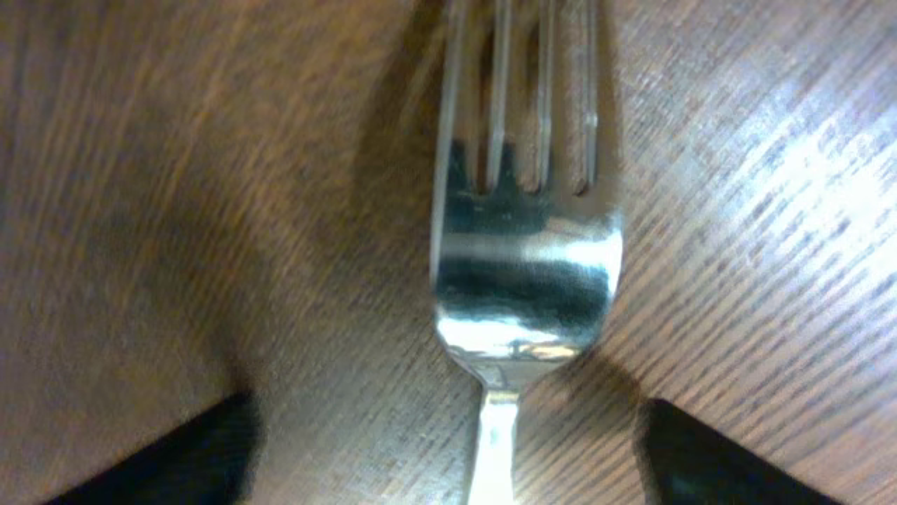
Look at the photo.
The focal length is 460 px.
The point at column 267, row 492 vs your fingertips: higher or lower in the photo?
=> Lower
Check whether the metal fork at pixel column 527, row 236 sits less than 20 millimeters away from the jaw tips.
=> No
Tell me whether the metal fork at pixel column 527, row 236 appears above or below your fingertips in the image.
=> Above
